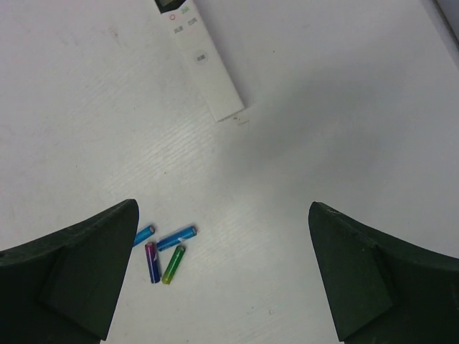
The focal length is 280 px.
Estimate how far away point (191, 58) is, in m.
0.253
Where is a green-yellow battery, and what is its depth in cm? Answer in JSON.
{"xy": [179, 252], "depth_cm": 28.8}
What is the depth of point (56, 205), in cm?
29.7
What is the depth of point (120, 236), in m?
0.124
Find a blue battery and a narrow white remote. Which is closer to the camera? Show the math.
Blue battery: pixel (179, 236), depth ≈ 28.4 cm
Narrow white remote: pixel (181, 14), depth ≈ 24.8 cm
Compare the depths: 24.8 < 28.4
Closer: narrow white remote
